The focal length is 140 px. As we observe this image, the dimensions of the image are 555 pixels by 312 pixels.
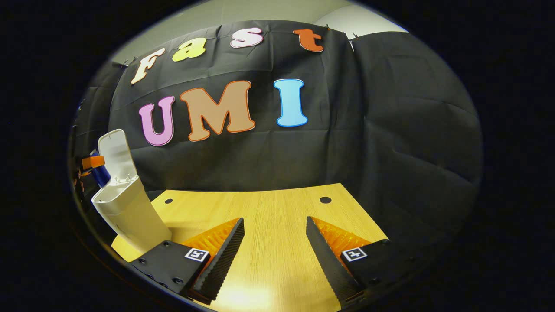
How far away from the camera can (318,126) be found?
2.190ft

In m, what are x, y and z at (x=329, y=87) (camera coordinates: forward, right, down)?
(0.594, 0.299, -0.488)

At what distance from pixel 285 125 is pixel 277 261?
628mm

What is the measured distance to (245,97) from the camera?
0.576 m

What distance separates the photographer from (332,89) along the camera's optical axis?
1.969 feet

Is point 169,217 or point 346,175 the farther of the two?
point 346,175

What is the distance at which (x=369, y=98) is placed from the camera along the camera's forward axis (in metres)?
0.588

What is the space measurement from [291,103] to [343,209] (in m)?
0.598

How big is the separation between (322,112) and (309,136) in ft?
0.528

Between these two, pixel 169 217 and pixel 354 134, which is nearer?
pixel 169 217

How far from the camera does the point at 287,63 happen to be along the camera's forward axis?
52.4 centimetres

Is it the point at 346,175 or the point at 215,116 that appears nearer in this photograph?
the point at 215,116

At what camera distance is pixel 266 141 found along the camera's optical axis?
669mm

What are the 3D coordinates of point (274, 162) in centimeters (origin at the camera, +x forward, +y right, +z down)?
(71.2, 1.0, -4.3)

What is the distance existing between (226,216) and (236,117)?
1.642 feet

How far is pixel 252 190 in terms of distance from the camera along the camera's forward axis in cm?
76.0

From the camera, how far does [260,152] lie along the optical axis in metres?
0.685

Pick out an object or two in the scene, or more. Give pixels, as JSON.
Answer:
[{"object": "bin", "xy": [130, 214]}, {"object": "can", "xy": [100, 172]}]
